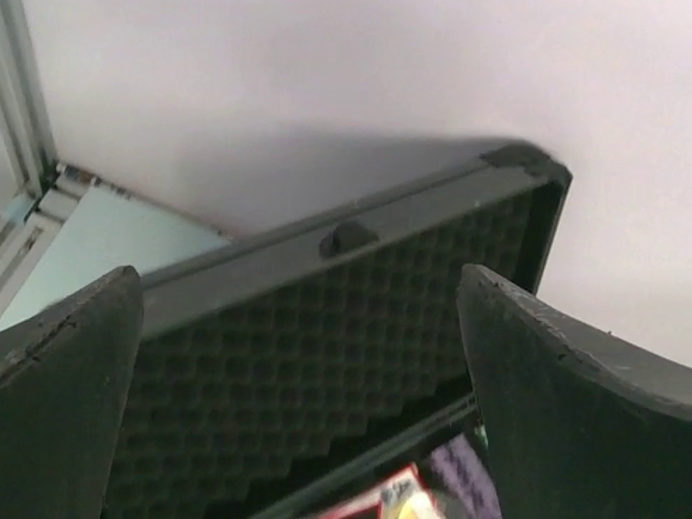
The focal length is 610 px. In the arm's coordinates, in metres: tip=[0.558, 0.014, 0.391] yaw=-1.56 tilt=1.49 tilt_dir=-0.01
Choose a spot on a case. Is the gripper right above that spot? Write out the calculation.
Case: at (300, 374)
Spot straight below the gripper: (211, 495)
Error right in the image ≈ 0.045 m
Error up in the image ≈ 0.059 m
Image right, in the arm's axes = (cos(yaw), sin(yaw)) = (cos(-1.56), sin(-1.56)) = (0.011, -1.000)
Image up, in the arm's axes = (-sin(yaw), cos(yaw)) = (1.000, 0.011)
Move = error right × image right + error up × image up = 0.045 × (0.011, -1.000) + 0.059 × (1.000, 0.011) = (0.059, -0.044) m
Goal = tip + move = (0.558, 0.014) + (0.059, -0.044) = (0.617, -0.030) m
Length of the move = √(0.059² + (-0.044)²) = 0.074 m
Lined up (within 0.02 m)? 0.074 ≥ 0.02, so no
